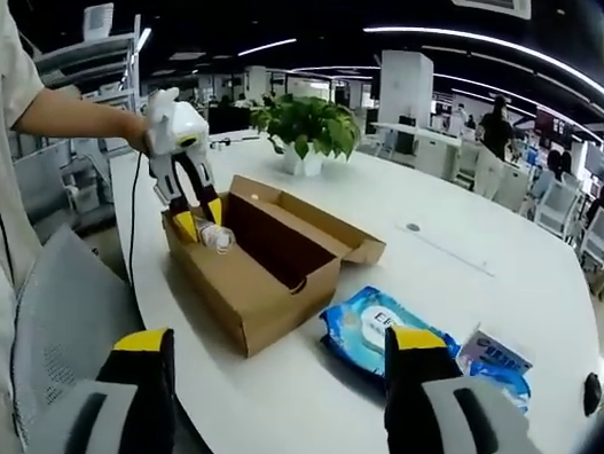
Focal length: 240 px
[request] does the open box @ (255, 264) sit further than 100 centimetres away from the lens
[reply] nope
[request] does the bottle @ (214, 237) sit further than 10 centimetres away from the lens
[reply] yep
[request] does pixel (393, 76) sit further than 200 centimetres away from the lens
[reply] yep
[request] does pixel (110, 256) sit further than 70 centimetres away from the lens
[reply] yep
